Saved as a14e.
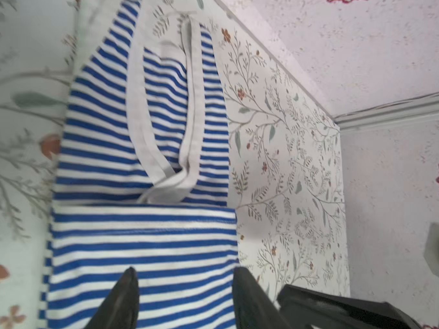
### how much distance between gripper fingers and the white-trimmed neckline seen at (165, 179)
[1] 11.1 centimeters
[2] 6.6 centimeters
[1]

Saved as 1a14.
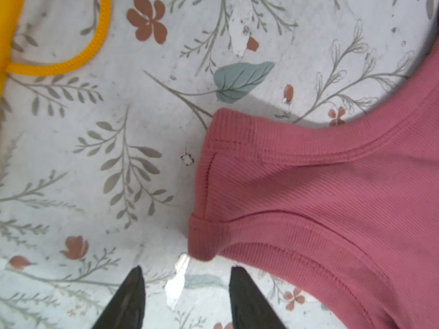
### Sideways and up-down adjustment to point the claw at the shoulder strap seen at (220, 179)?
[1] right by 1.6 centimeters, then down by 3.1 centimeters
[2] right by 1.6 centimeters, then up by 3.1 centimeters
[2]

